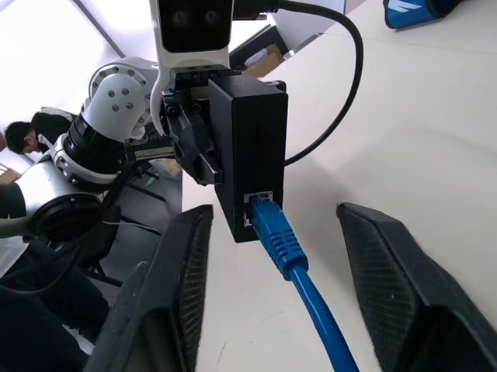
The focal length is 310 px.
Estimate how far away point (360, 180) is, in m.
0.273
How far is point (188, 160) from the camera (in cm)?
15.9
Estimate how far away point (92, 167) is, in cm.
28.8
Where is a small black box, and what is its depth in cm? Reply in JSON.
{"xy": [249, 108], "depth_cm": 11.9}
